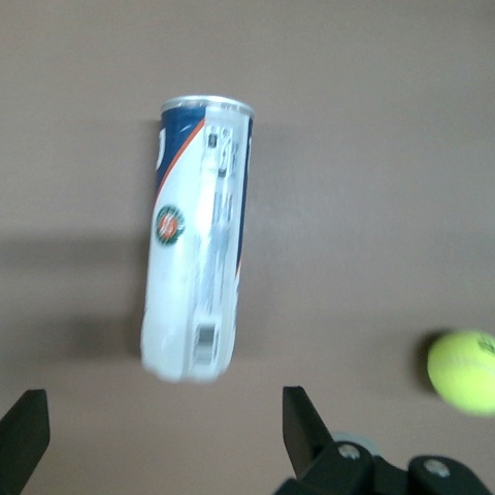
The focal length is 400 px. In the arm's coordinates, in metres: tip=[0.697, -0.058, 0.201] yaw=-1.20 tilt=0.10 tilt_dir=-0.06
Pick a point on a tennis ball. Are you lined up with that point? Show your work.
Tennis ball: at (472, 368)
Going straight down, the gripper lands at: (168, 326)
Error right in the picture ~ 0.245 m
Error up in the picture ~ -0.046 m
Picture right, in the arm's axes = (cos(yaw), sin(yaw)) = (cos(-1.20), sin(-1.20)) = (0.362, -0.932)
Picture up, in the arm's axes = (-sin(yaw), cos(yaw)) = (0.932, 0.362)
Move = error right * picture right + error up * picture up = 0.245 * (0.362, -0.932) + (-0.046) * (0.932, 0.362) = (0.046, -0.245) m
Goal = tip + move = (0.697, -0.058) + (0.046, -0.245) = (0.743, -0.303) m
Distance to move = sqrt(0.046**2 + (-0.245)**2) = 0.249 m
Lined up (within 0.02 m)? 0.249 >= 0.02, so no
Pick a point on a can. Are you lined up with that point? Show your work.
Can: at (202, 167)
Going straight down, the gripper lands at: (168, 326)
Error right in the picture ~ 0.027 m
Error up in the picture ~ 0.114 m
Picture right, in the arm's axes = (cos(yaw), sin(yaw)) = (cos(-1.20), sin(-1.20)) = (0.362, -0.932)
Picture up, in the arm's axes = (-sin(yaw), cos(yaw)) = (0.932, 0.362)
Move = error right * picture right + error up * picture up = 0.027 * (0.362, -0.932) + 0.114 * (0.932, 0.362) = (0.116, 0.016) m
Goal = tip + move = (0.697, -0.058) + (0.116, 0.016) = (0.813, -0.042) m
Distance to move = sqrt(0.116**2 + 0.016**2) = 0.117 m
Lined up (within 0.02 m)? 0.117 >= 0.02, so no
